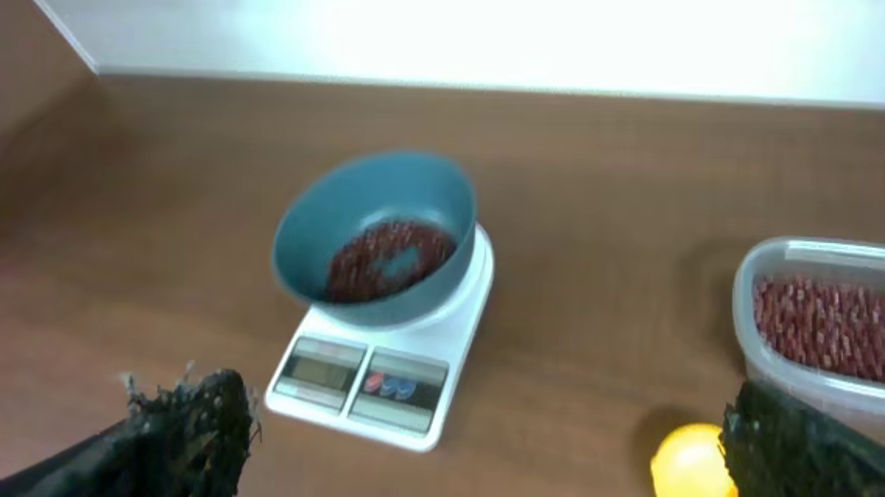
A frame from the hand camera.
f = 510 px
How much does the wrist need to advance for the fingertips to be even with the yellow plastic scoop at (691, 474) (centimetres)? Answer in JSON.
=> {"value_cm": 15.2}
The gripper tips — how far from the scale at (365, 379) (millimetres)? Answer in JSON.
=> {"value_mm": 341}
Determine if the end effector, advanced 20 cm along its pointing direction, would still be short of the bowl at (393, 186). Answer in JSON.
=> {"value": true}
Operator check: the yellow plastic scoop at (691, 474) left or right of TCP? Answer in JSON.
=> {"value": "right"}
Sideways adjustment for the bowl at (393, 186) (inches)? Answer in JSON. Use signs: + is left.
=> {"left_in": 3.9}
